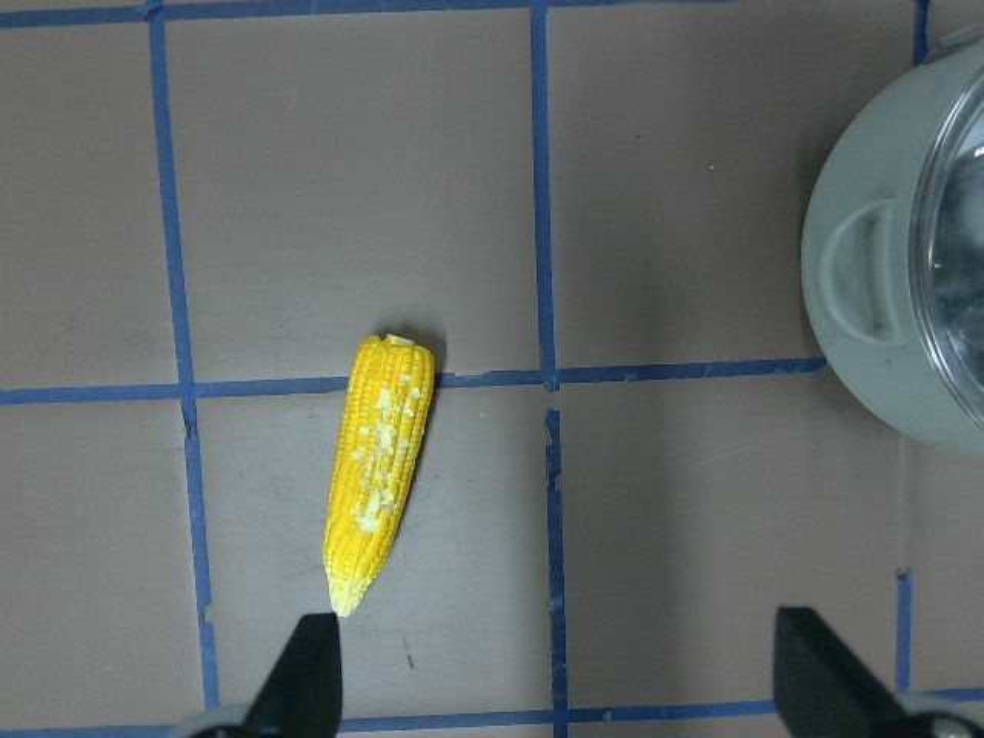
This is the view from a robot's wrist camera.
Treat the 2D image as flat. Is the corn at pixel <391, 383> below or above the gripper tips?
above
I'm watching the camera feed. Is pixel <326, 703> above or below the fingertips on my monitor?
below
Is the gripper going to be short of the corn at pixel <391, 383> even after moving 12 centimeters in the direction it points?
yes
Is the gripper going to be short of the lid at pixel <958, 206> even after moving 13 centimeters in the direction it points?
yes
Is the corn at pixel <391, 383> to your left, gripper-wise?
yes
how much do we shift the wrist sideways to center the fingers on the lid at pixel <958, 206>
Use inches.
10.3 inches right
